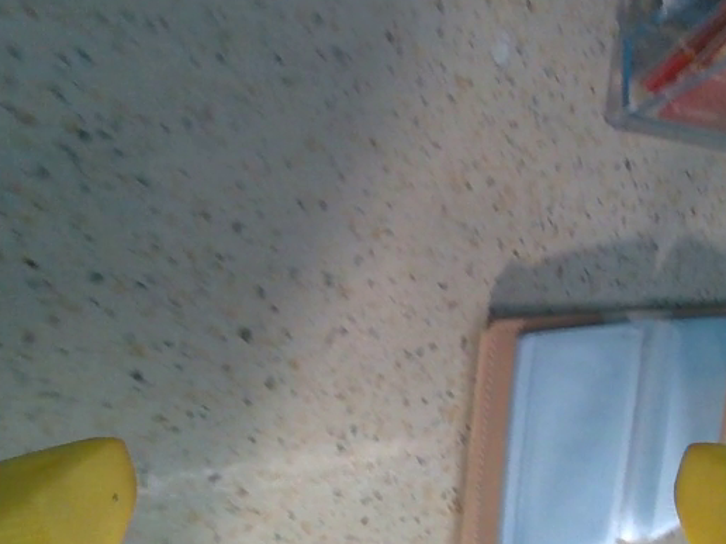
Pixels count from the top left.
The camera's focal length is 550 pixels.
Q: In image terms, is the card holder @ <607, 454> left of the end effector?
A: nope
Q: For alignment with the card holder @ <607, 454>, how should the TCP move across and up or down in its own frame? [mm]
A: 79 mm to the right and 87 mm down
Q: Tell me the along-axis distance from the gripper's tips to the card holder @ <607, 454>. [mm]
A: 90 mm
